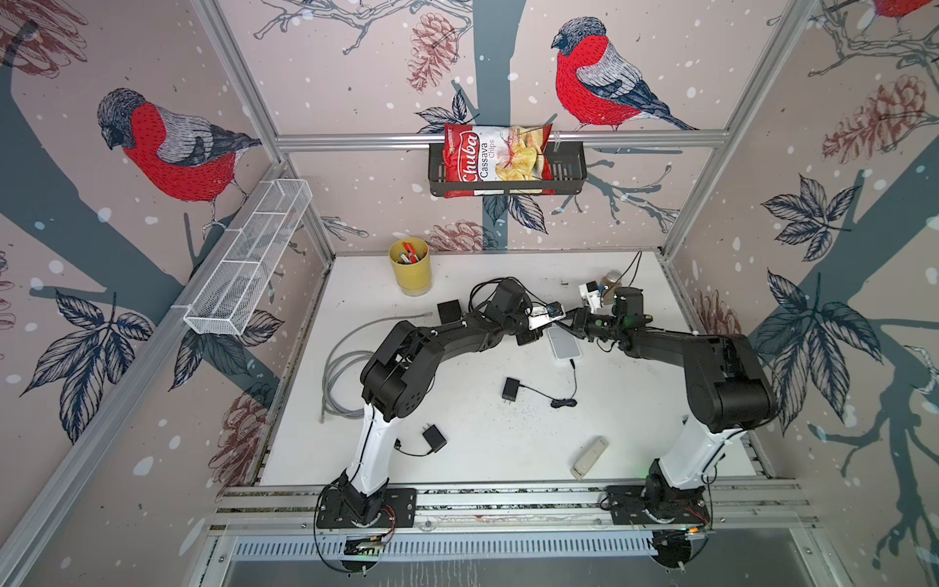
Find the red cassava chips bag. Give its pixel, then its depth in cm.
(471, 152), 88.7 cm
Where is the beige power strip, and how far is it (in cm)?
(595, 449), 79.0 cm
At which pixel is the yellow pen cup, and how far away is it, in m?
(412, 264), 1.004 m
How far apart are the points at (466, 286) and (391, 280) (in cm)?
23.2
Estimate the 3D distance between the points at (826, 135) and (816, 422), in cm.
57.0
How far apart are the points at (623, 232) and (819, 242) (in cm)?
56.1
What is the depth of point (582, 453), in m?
0.807
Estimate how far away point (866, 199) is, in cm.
61.1
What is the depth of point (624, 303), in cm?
79.5
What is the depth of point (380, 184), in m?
1.079
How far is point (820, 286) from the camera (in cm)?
70.4
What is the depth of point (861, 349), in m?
0.633
